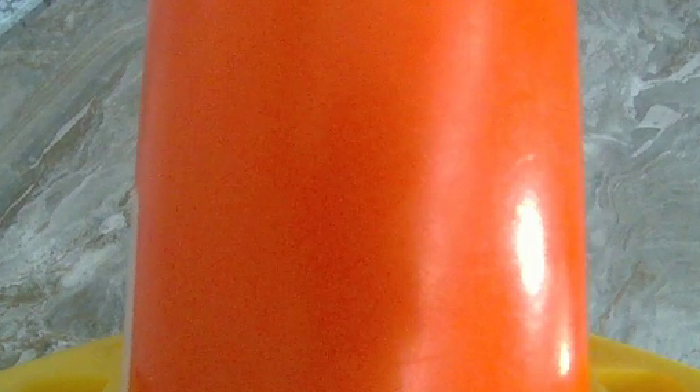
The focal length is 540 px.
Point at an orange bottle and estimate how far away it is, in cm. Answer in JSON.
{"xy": [360, 289], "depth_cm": 5.0}
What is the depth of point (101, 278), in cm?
33.8
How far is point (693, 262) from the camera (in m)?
0.34
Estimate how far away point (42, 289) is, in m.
0.33
